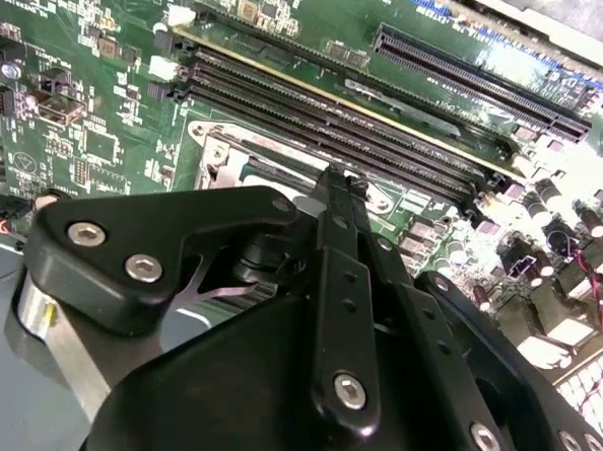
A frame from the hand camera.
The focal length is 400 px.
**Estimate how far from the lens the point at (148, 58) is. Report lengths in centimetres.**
Approx. 16.9 centimeters

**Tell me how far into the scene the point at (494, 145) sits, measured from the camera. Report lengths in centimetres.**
Approx. 16.0 centimeters

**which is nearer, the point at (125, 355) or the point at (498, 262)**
The point at (125, 355)

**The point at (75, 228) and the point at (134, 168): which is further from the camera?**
The point at (134, 168)

